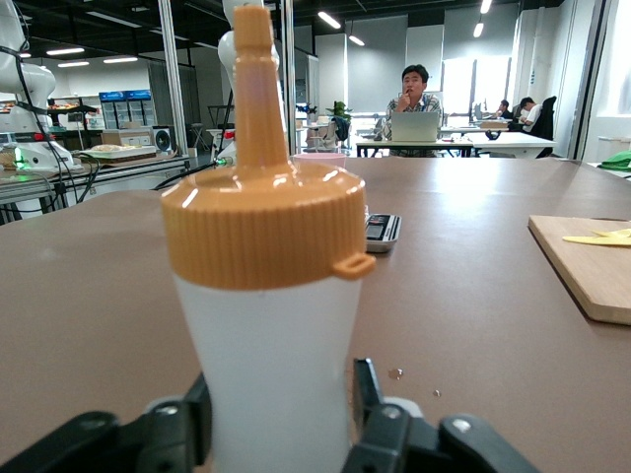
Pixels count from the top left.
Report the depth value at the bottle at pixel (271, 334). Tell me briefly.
It's roughly 9 centimetres from the lens.
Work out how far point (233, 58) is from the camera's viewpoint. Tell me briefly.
The camera is 96 centimetres from point (233, 58).
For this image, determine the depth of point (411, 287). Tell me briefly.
The depth is 41 centimetres.
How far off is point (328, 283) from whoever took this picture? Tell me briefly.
I'd estimate 9 centimetres.
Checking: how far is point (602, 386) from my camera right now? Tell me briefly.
That's 25 centimetres.
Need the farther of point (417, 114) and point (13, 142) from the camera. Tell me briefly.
Point (417, 114) is deeper.
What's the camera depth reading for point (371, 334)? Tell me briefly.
I'd estimate 32 centimetres.
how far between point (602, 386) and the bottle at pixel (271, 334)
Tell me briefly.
Straight line: 27 centimetres.
